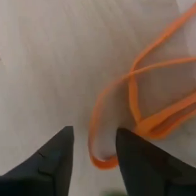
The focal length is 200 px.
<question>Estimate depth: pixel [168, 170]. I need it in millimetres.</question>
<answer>64 millimetres</answer>
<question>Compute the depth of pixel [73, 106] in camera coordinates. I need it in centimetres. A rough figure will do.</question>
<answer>10 centimetres</answer>
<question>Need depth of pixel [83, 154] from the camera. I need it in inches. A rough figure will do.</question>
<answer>4 inches</answer>
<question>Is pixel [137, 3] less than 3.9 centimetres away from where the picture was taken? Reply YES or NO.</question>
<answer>NO</answer>
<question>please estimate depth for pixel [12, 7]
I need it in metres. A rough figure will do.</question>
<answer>0.10 metres</answer>
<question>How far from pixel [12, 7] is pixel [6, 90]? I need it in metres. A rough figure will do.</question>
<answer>0.04 metres</answer>
